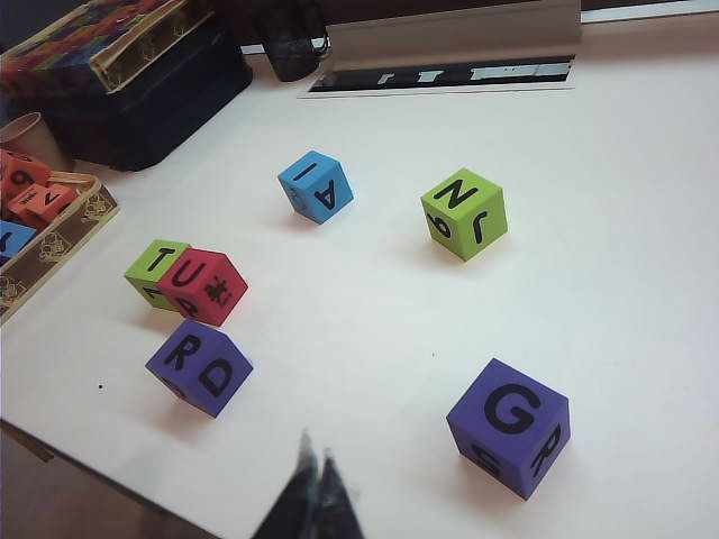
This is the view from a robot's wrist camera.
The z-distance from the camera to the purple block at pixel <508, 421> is 295mm.
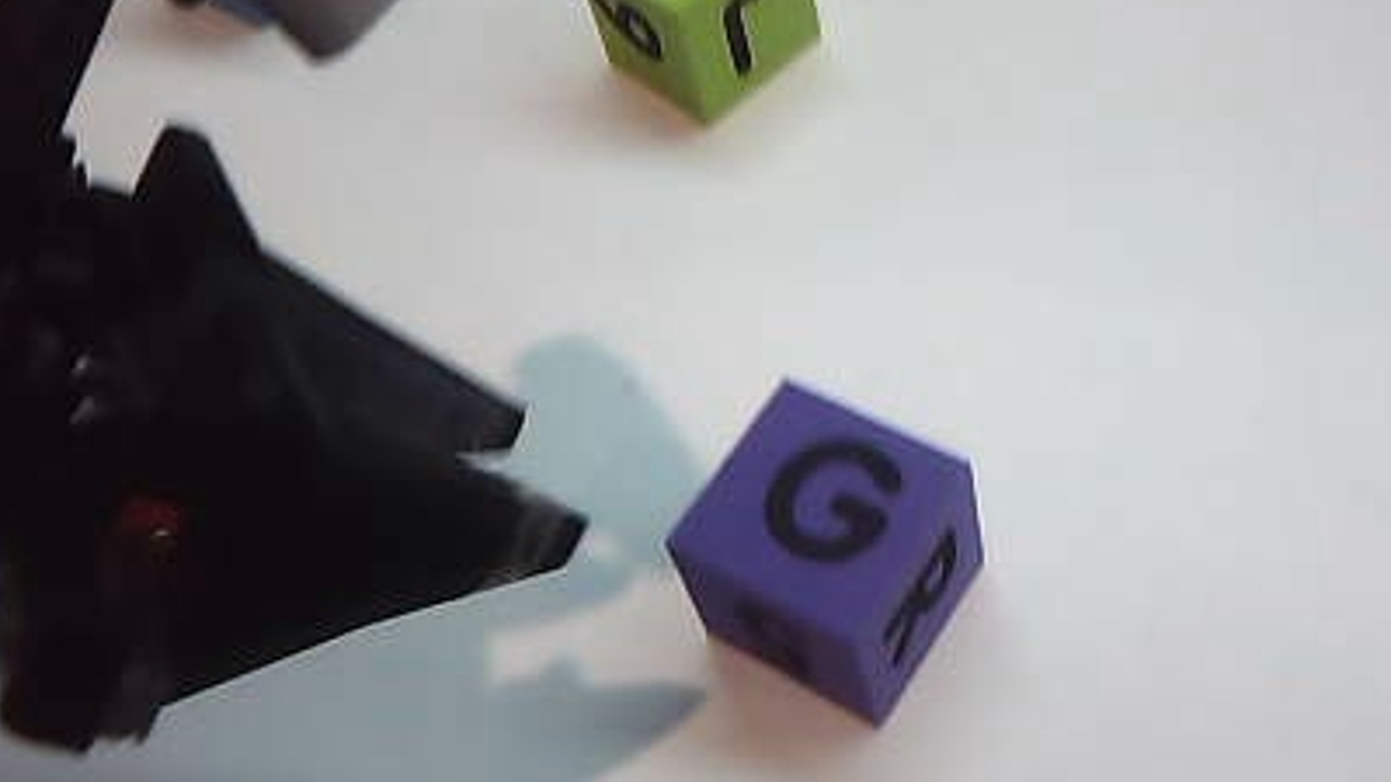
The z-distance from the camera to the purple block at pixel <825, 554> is 344mm.
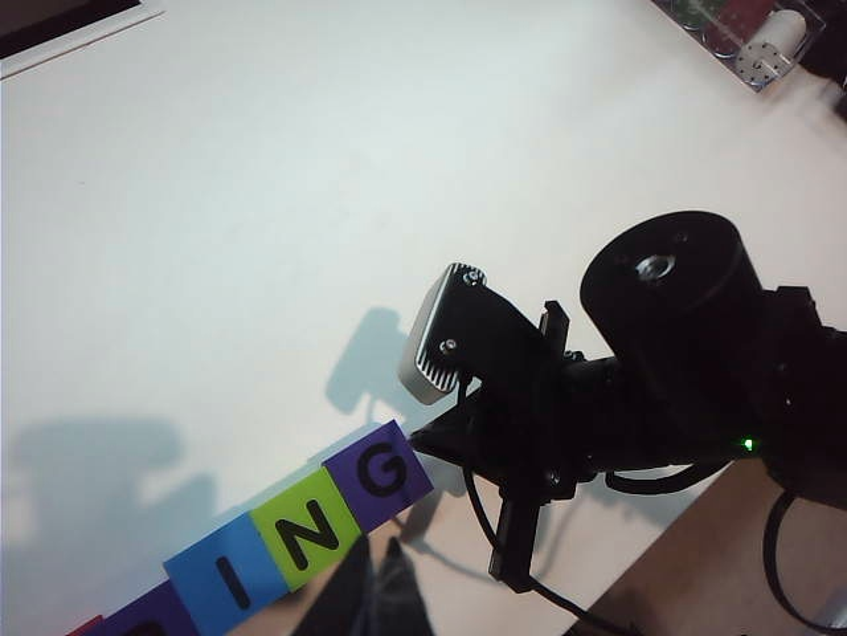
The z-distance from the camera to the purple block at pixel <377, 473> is 366mm.
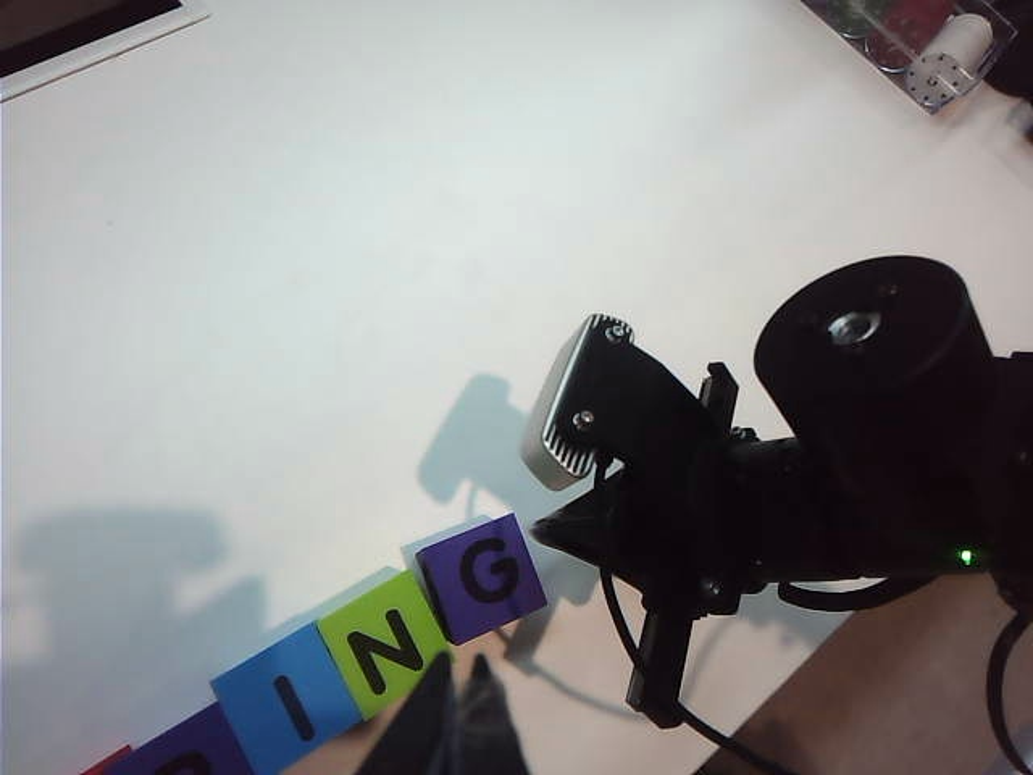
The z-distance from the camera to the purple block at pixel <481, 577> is 369mm.
